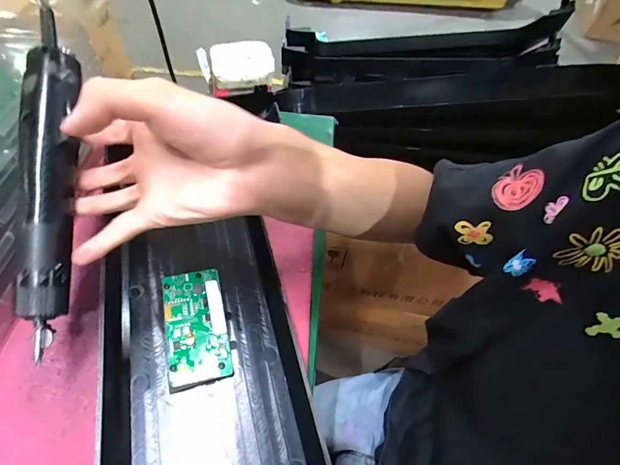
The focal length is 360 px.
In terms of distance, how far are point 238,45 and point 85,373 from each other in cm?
156.0

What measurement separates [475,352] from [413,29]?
239.2 centimetres

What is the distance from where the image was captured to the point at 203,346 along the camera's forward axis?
10.76 inches

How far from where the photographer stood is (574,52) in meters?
2.122

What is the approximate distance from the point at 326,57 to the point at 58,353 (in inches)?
25.56

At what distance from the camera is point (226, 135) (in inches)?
7.73

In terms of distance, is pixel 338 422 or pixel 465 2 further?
pixel 465 2

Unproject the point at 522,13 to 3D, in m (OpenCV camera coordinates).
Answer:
(1.148, -1.192, 2.209)

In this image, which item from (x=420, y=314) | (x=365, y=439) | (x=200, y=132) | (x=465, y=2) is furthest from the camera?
(x=465, y=2)

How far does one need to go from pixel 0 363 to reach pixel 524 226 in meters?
0.411

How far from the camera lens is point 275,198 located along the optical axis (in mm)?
219

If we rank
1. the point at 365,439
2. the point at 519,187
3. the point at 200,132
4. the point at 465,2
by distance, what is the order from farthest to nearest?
the point at 465,2
the point at 365,439
the point at 519,187
the point at 200,132

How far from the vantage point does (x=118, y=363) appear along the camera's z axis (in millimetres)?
261

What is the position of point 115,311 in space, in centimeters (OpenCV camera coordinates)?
(-16.2, 6.6, 28.4)

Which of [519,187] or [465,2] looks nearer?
[519,187]

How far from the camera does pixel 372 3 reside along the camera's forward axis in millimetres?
2236

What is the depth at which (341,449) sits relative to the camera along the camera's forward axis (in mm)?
404

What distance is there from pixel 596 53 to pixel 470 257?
8.064 feet

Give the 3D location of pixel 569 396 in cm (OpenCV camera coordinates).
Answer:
(18.7, 12.0, 27.7)

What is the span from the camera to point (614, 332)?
24.3 centimetres

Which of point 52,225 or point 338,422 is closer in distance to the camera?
point 52,225

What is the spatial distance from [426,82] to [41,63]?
61.5 cm

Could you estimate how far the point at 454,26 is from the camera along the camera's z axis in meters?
2.281
